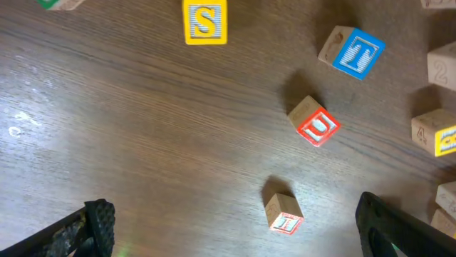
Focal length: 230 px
What is the fingertip distance to the cube seen at [352, 50], in mm? Digits only.
Answer: 155
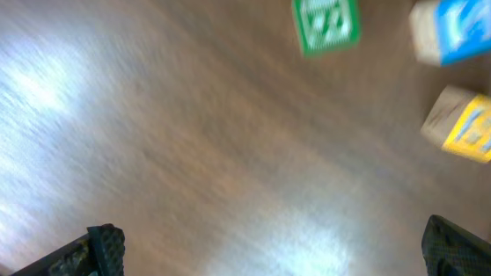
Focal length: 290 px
What is the fingertip distance to the cube seen at [460, 19], in mm? Digits only.
Answer: 141
